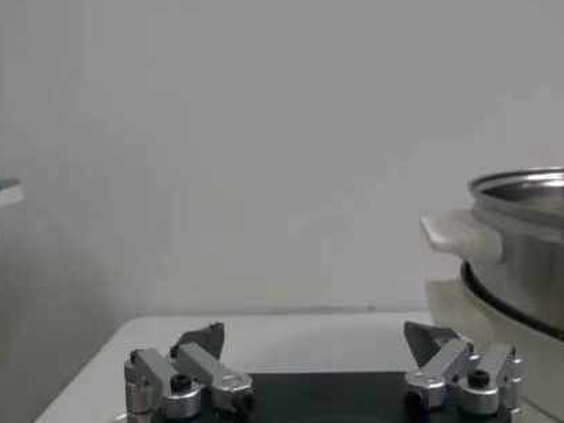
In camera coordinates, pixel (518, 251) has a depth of 27.2 centimetres.
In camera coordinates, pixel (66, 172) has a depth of 64.8 centimetres.
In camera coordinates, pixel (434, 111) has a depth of 60.3 centimetres.
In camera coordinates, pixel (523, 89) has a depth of 59.1 centimetres.
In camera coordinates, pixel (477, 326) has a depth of 29.5 centimetres.
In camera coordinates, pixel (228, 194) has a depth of 64.0 centimetres.
